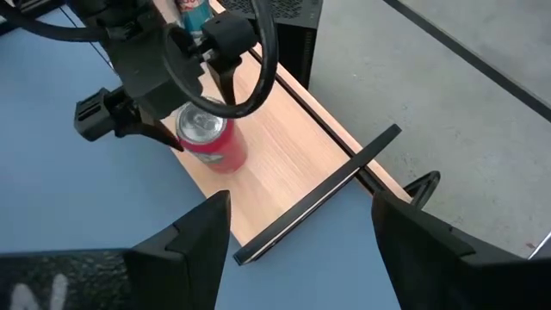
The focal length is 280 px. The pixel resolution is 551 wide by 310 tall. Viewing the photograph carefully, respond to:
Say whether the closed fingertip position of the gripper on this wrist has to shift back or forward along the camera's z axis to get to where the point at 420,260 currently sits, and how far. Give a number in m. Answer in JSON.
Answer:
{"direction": "back", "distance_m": 0.034}

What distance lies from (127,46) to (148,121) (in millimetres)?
88

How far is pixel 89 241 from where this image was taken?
40.5 centimetres

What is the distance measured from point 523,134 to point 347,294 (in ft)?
5.078

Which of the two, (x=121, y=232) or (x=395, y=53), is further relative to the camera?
(x=395, y=53)

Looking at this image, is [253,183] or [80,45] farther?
[80,45]

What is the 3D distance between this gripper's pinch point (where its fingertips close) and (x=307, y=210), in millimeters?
155

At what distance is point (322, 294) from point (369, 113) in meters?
1.208

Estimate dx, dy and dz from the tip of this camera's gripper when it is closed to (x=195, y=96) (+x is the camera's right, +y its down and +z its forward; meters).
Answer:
(-0.069, -0.061, 0.087)

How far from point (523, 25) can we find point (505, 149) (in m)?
0.883

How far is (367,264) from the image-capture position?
39.5 centimetres

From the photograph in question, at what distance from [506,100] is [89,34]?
6.100 ft

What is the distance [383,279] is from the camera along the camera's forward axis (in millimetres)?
388

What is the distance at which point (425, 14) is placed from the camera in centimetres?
169.5

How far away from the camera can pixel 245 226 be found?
372 mm

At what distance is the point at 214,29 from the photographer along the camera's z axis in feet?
0.837

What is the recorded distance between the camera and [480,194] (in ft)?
4.207

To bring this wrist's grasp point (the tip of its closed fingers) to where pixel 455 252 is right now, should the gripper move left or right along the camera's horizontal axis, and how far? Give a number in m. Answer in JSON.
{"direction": "right", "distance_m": 0.030}

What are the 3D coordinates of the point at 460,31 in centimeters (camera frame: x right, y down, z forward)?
(107.8, -74.7, 164.6)

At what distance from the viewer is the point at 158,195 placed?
430 millimetres

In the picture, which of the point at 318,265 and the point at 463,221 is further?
the point at 463,221

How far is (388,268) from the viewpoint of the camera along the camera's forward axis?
0.093m

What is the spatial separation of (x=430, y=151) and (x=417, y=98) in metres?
0.305

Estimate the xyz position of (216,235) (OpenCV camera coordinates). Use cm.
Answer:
(-1.8, 2.3, 8.0)

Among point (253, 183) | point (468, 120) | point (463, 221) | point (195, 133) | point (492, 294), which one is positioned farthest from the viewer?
point (468, 120)

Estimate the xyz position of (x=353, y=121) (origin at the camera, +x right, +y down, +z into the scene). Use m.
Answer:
(0.379, -0.178, 1.426)

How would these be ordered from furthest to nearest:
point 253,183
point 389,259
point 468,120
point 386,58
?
1. point 386,58
2. point 468,120
3. point 253,183
4. point 389,259
